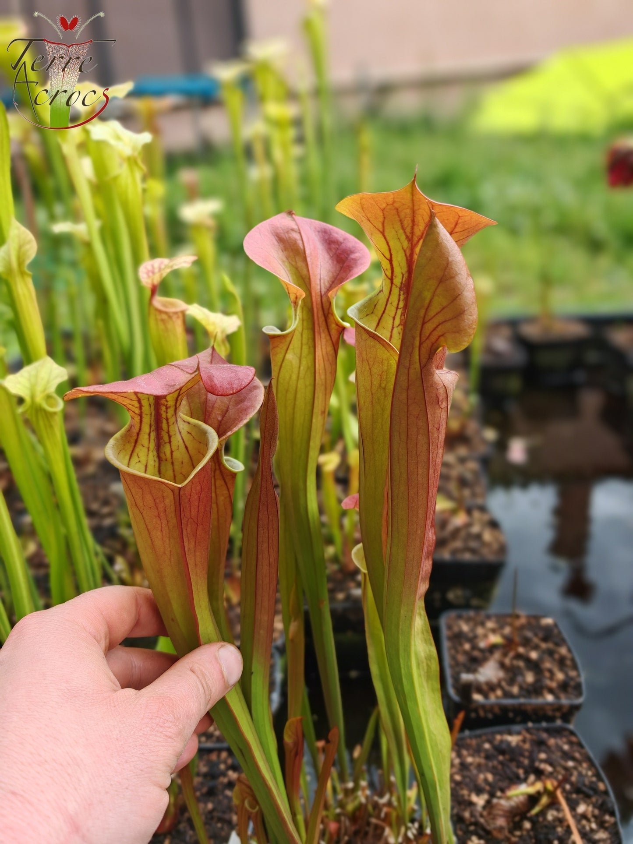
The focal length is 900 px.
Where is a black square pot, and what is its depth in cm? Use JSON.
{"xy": [504, 705], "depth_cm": 66.5}
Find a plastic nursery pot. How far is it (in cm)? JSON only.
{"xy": [526, 666], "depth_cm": 70.6}
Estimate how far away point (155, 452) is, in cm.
47.0
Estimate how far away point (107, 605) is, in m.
0.49
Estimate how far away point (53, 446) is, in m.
0.54
